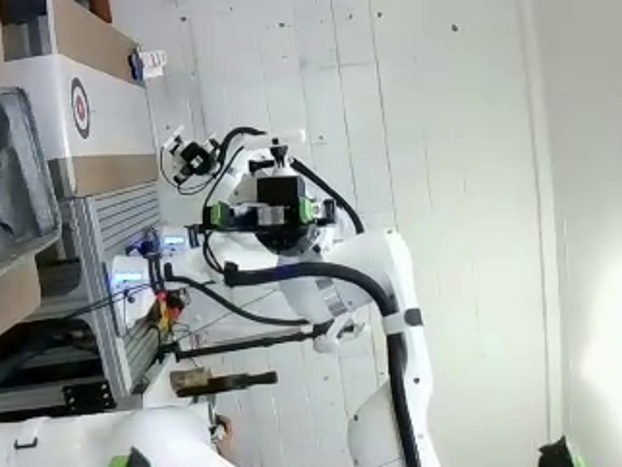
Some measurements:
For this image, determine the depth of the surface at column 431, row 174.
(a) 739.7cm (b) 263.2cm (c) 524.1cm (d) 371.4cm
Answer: (d)
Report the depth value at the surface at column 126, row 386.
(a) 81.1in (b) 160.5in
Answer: (a)
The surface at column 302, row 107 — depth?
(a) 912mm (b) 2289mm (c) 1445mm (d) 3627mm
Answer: (d)
